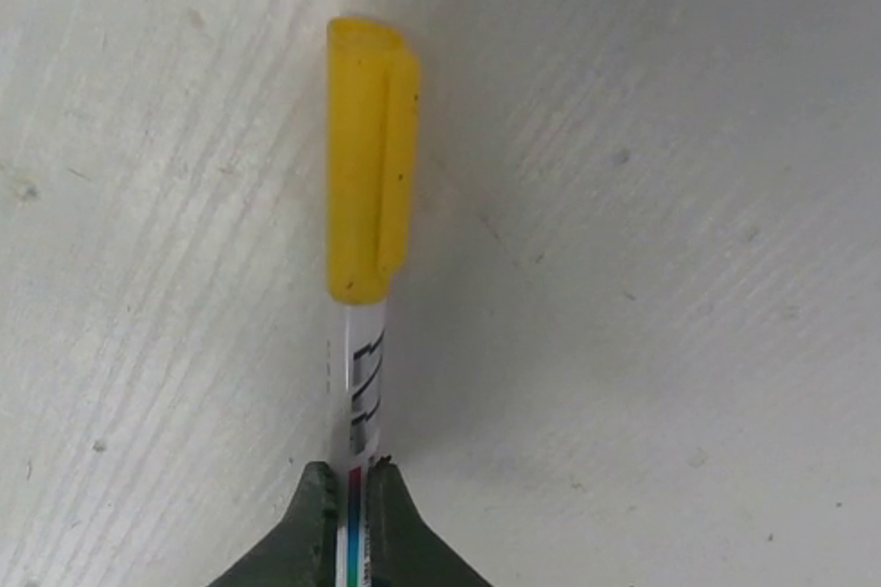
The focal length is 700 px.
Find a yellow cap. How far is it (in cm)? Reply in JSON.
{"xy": [374, 70], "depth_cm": 10.1}
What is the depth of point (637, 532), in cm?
16.2
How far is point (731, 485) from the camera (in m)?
0.152
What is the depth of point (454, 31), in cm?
10.6
